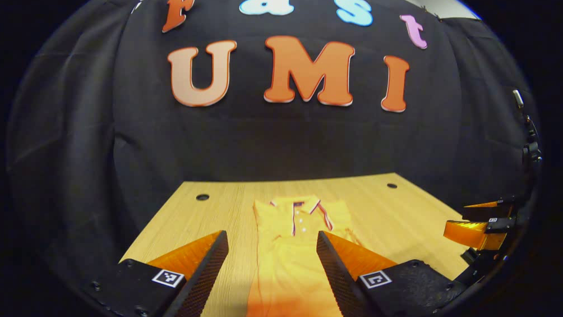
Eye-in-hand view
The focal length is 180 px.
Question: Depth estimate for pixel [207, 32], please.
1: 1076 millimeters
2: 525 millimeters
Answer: 2

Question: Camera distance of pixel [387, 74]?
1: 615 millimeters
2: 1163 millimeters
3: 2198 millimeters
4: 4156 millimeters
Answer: 1

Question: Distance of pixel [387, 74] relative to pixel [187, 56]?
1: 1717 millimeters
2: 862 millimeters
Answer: 2

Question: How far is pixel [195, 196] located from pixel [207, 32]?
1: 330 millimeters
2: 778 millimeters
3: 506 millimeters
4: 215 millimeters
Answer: 2

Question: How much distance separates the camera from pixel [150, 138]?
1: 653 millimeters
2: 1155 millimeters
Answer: 1

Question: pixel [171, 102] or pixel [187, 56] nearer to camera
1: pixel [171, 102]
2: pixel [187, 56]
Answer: 2

